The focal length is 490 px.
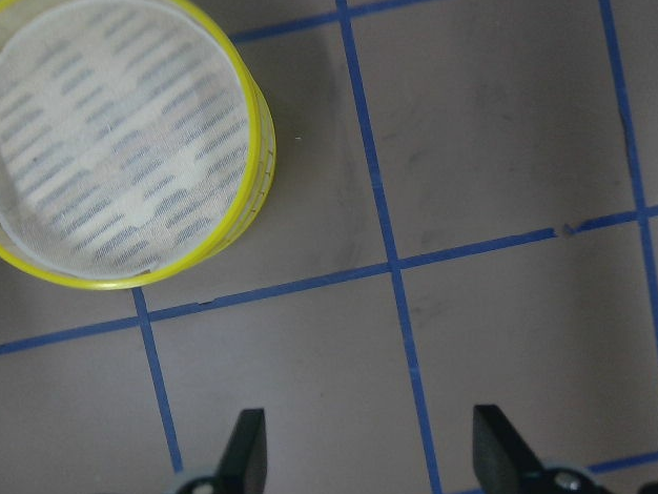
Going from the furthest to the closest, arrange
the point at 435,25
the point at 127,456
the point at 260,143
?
the point at 127,456, the point at 435,25, the point at 260,143

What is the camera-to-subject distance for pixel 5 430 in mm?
478

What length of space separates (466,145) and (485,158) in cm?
2.1

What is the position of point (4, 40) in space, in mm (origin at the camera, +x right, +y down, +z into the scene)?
(-233, -149, 349)

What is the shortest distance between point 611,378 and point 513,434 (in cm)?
41.0

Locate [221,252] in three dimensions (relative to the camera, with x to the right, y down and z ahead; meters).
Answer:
(-0.102, 0.005, 0.461)

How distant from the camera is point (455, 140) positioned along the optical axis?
45.0cm

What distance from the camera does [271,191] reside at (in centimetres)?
45.6

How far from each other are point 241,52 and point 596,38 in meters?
0.33

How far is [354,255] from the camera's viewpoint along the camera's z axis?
1.509ft

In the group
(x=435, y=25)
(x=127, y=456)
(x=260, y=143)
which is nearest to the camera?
(x=260, y=143)

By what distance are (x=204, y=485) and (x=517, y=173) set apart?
41.8 cm

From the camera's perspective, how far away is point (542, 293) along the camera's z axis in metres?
0.46

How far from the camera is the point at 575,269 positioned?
1.503ft

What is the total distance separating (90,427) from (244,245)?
23.4 centimetres

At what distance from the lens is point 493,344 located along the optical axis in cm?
46.5

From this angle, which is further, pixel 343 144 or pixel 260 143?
pixel 343 144

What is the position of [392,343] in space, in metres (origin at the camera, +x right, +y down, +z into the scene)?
(0.061, 0.092, 0.466)

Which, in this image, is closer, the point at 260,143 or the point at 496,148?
the point at 260,143

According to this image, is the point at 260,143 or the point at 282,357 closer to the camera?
the point at 260,143

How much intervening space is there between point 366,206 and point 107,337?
0.911 ft

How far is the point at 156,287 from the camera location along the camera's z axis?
1.526ft

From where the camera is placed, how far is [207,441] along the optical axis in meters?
0.48
